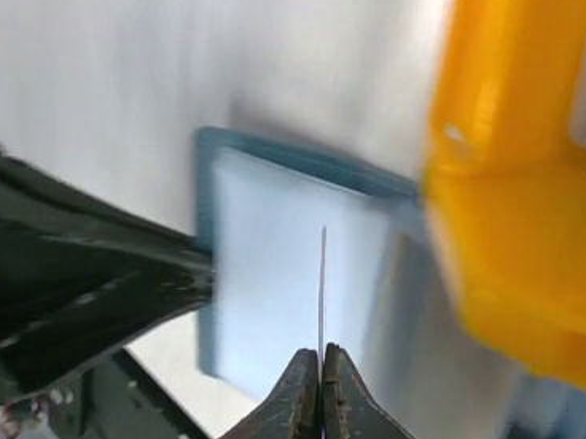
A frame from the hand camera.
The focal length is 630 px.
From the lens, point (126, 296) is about 21.0cm away.
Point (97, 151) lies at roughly 29.8cm from the camera.
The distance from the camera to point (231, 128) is 22.7cm.
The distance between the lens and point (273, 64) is 20.5cm.
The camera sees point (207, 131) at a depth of 21.3cm.
